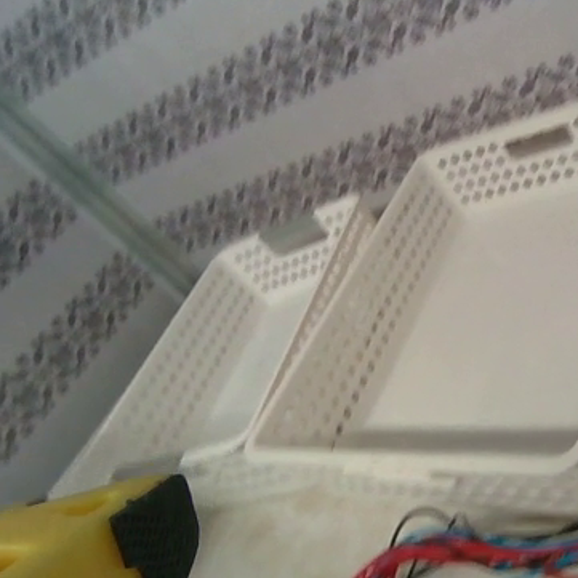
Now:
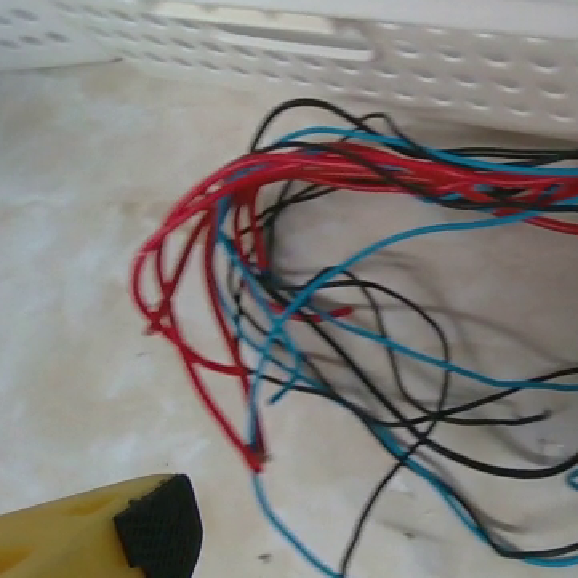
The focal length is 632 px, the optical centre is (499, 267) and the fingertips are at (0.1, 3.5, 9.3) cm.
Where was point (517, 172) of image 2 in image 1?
[531, 546]
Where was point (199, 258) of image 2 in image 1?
out of view
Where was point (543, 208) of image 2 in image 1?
[549, 568]
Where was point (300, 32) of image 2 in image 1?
[414, 479]
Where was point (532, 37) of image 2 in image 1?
[523, 476]
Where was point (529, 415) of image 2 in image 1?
out of view
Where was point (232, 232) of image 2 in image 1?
out of view
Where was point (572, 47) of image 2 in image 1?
[550, 474]
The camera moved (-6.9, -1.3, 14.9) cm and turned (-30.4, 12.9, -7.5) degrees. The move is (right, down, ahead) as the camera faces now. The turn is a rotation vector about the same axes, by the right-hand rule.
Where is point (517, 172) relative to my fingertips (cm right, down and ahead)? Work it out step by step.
Match in image 1: (531, 546)
Lens distortion: small
With the camera's turn undone = (531, 546) rotated by (30.4, -12.9, 7.5) degrees = (375, 188)
Disparity in x = 375 - 517 = -142 px
Pixels from centre = 375 - 499 = -124 px
Depth = (focal length * move right - pixels from centre * move ahead) / disparity = (632 * (-6.9) - (-124) * 14.9) / (-142) = (-4360.8 - (-1847.6)) / (-142) = -2513.2 / (-142) = 17.7 cm
Right of the camera = (x - centre x) * depth / focal length = (517 - 499) * 17.7 / 632 = 0.5 cm
Down from the camera = (y - centre y) * depth / focal length = (172 - 267) * 17.7 / 632 = -2.7 cm
From the fingertips = (right, down, depth) - fingertips = (0.5, -2.7, 17.7) - (0.1, 3.5, 9.3) = (0.4, -6.2, 8.4) cm
Is that point where the fingertips would close? no
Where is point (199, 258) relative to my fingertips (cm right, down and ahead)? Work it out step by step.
Match in image 1: out of view, so can't triangulate
Estimated depth: about 25.1 cm
Right of the camera = (x - centre x) * depth / focal length = (199 - 499) * 25.1 / 632 = -11.9 cm
Down from the camera = (y - centre y) * depth / focal length = (258 - 267) * 25.1 / 632 = -0.4 cm
From the fingertips = (right, down, depth) - fingertips = (-11.9, -0.4, 25.1) - (0.1, 3.5, 9.3) = (-12.0, -3.9, 15.8) cm
Is that point where the fingertips would close? no
